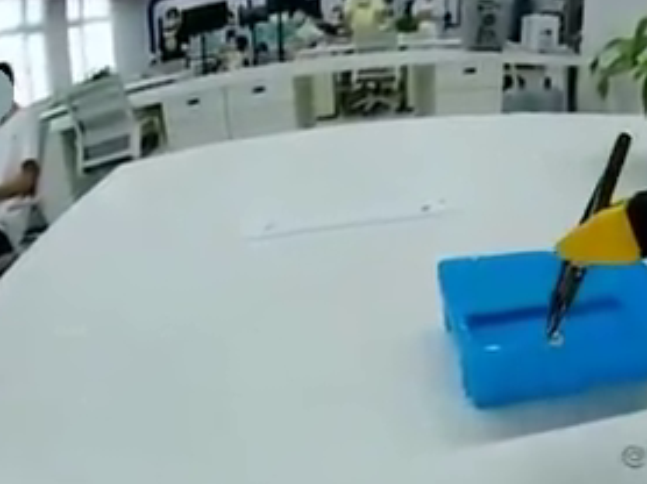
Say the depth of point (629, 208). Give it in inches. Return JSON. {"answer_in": 7.3}
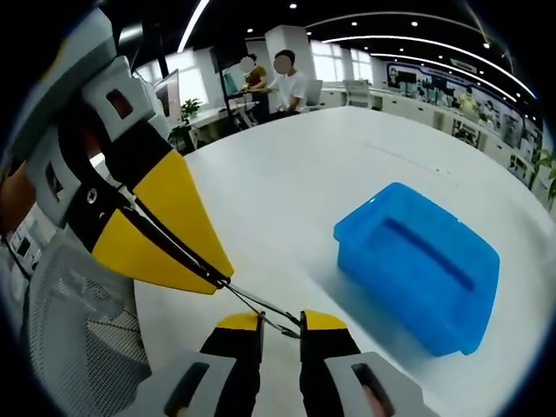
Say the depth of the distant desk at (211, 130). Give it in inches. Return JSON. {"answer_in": 92.5}
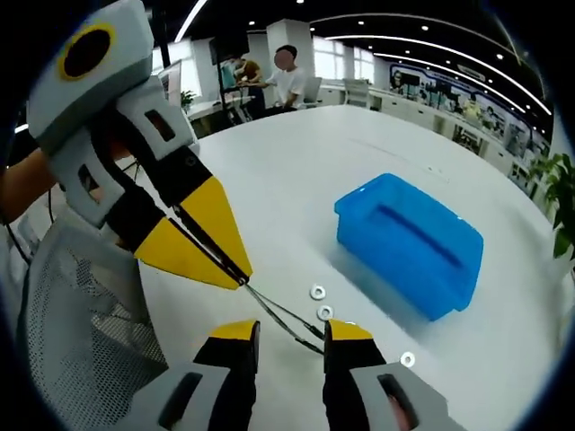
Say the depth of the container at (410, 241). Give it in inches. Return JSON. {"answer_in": 8.2}
